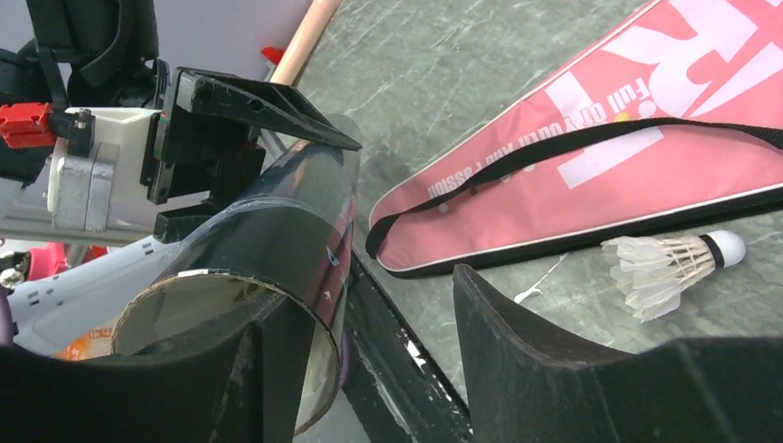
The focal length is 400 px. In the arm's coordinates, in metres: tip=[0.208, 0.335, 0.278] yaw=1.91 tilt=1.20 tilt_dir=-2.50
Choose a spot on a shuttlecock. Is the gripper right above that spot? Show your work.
Shuttlecock: at (659, 267)
Going straight down, the gripper lands at: (573, 295)
Offset right in the picture ≈ 0.072 m
Offset up in the picture ≈ 0.016 m
Picture right, in the arm's axes = (cos(yaw), sin(yaw)) = (cos(1.91), sin(1.91)) = (-0.333, 0.943)
Picture up, in the arm's axes = (-sin(yaw), cos(yaw)) = (-0.943, -0.333)
Move = offset right · picture right + offset up · picture up = 0.072 · (-0.333, 0.943) + 0.016 · (-0.943, -0.333) = (-0.039, 0.063) m
New position = tip + move = (0.208, 0.335) + (-0.039, 0.063) = (0.169, 0.398) m
Distance to move = √((-0.039)² + 0.063²) = 0.074 m
Lined up (within 0.02 m)? 0.074 ≥ 0.02, so no
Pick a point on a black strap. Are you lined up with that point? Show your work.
Black strap: at (572, 140)
Going straight down, the gripper lands at: (573, 295)
Offset right in the picture ≈ 0.018 m
Offset up in the picture ≈ 0.135 m
Picture right, in the arm's axes = (cos(yaw), sin(yaw)) = (cos(1.91), sin(1.91)) = (-0.333, 0.943)
Picture up, in the arm's axes = (-sin(yaw), cos(yaw)) = (-0.943, -0.333)
Move = offset right · picture right + offset up · picture up = 0.018 · (-0.333, 0.943) + 0.135 · (-0.943, -0.333) = (-0.133, -0.028) m
New position = tip + move = (0.208, 0.335) + (-0.133, -0.028) = (0.075, 0.307) m
Distance to move = √((-0.133)² + (-0.028)²) = 0.136 m
Lined up (within 0.02 m)? 0.136 ≥ 0.02, so no
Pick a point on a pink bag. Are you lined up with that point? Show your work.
Pink bag: at (680, 73)
Going straight down, the gripper lands at: (573, 295)
Offset right in the picture ≈ 0.105 m
Offset up in the picture ≈ 0.173 m
Picture right, in the arm's axes = (cos(yaw), sin(yaw)) = (cos(1.91), sin(1.91)) = (-0.333, 0.943)
Picture up, in the arm's axes = (-sin(yaw), cos(yaw)) = (-0.943, -0.333)
Move = offset right · picture right + offset up · picture up = 0.105 · (-0.333, 0.943) + 0.173 · (-0.943, -0.333) = (-0.198, 0.041) m
New position = tip + move = (0.208, 0.335) + (-0.198, 0.041) = (0.010, 0.376) m
Distance to move = √((-0.198)² + 0.041²) = 0.202 m
Lined up (within 0.02 m)? 0.202 ≥ 0.02, so no
